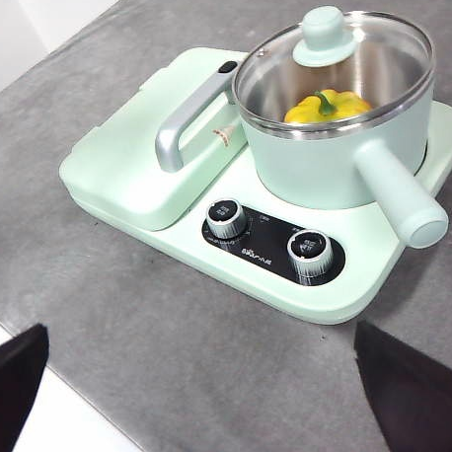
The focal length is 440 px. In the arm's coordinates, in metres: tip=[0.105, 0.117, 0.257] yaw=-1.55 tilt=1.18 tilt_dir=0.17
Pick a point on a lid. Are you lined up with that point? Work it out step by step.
Lid: at (333, 64)
Where the gripper would land if it went straight down: below the picture
Error right in the picture ~ 0.081 m
Error up in the picture ~ 0.282 m
Picture right, in the arm's axes = (cos(yaw), sin(yaw)) = (cos(-1.55), sin(-1.55)) = (0.021, -1.000)
Picture up, in the arm's axes = (-sin(yaw), cos(yaw)) = (1.000, 0.021)
Move = error right * picture right + error up * picture up = 0.081 * (0.021, -1.000) + 0.282 * (1.000, 0.021) = (0.284, -0.075) m
Goal = tip + move = (0.105, 0.117) + (0.284, -0.075) = (0.389, 0.042) m
Distance to move = sqrt(0.284**2 + (-0.075)**2) = 0.294 m
Lined up (within 0.02 m)? 0.294 >= 0.02, so no
